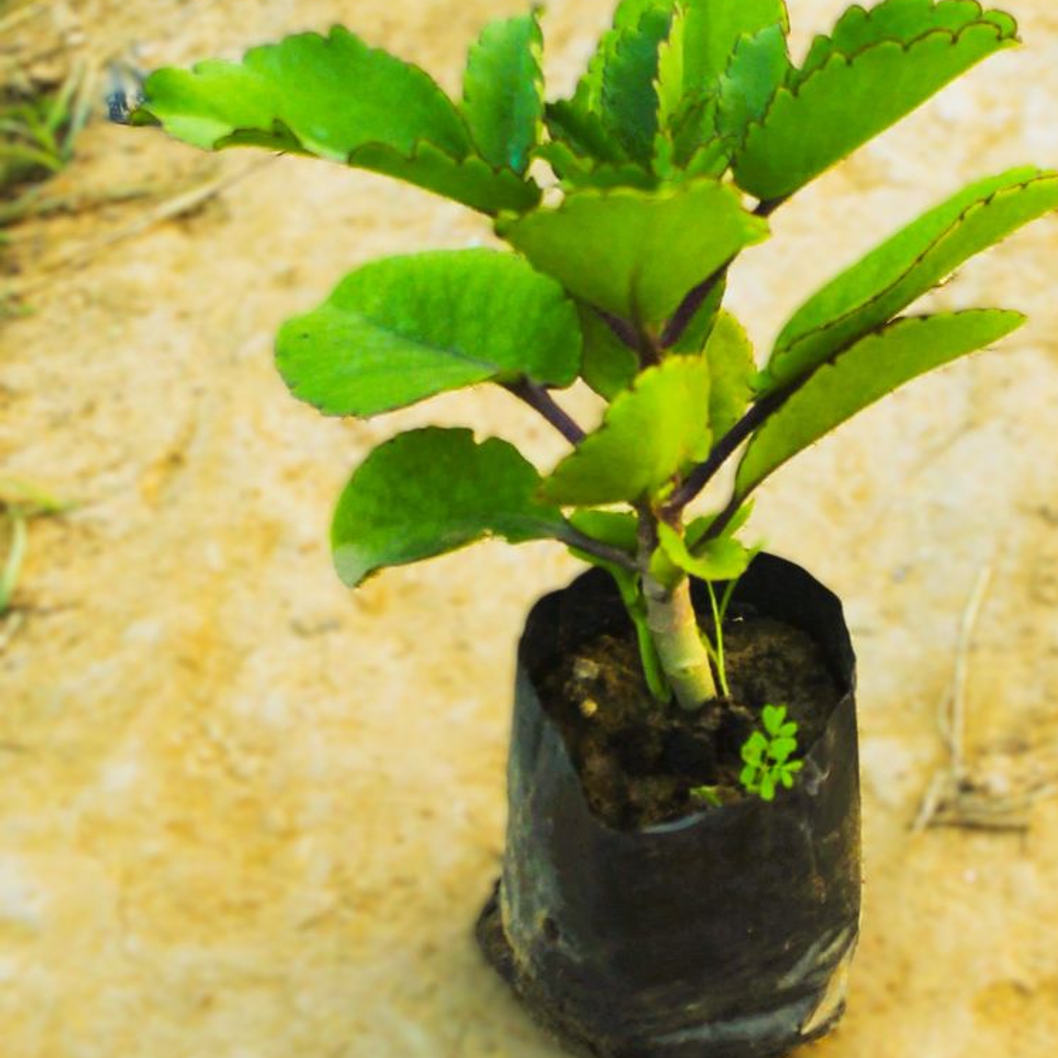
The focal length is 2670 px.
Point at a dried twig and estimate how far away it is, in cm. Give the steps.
Pixel: (958, 780)
Endpoints: (975, 829), (978, 573)
Span in the image = sqrt((978 - 975)^2 + (829 - 573)^2) = 256 px
Physical span: about 9.3 cm
Distance = focal length * physical span / span in the image = 2670 * 9.3 / 256 = 97.0 cm
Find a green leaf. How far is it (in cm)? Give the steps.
Pixel: (330, 113)
Endpoints: (152, 75), (536, 191)
Span in the image = sqrt((536 - 152)^2 + (191 - 75)^2) = 401 px
Physical span: about 10.3 cm
Distance = focal length * physical span / span in the image = 2670 * 10.3 / 401 = 68.6 cm
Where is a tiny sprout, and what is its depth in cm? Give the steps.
Pixel: (771, 753)
Endpoints: (763, 798), (781, 705)
Span in the image = sqrt((781 - 763)^2 + (798 - 705)^2) = 95 px
Physical span: about 2.8 cm
Distance = focal length * physical span / span in the image = 2670 * 2.8 / 95 = 78.7 cm
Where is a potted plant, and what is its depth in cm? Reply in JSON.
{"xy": [668, 601], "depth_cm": 76.6}
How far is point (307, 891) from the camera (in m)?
0.956
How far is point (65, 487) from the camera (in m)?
1.142
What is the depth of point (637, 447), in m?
0.681
